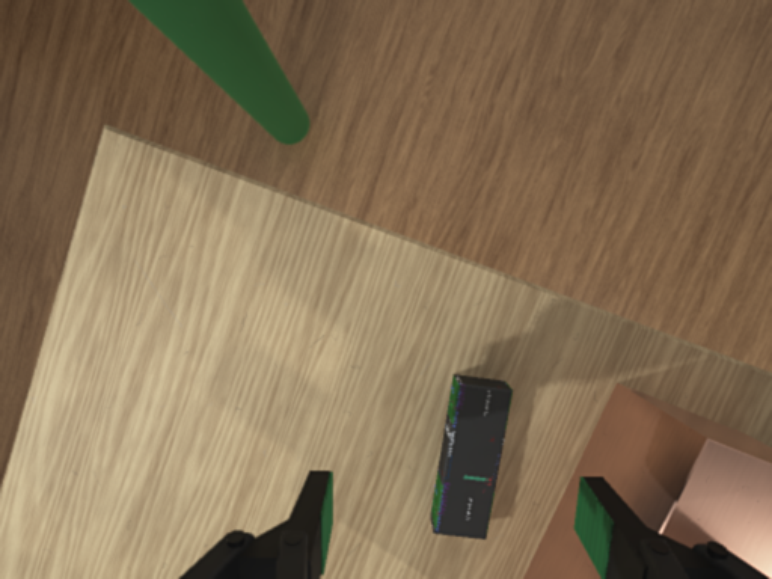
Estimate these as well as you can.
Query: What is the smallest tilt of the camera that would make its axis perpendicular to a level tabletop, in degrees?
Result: 7
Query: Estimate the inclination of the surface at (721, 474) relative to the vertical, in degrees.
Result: 90
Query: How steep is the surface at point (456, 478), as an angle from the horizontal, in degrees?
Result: 0
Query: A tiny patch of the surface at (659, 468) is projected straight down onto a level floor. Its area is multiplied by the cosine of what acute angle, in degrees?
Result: 90
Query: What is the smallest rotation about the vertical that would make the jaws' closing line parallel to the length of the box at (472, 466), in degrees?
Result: 83
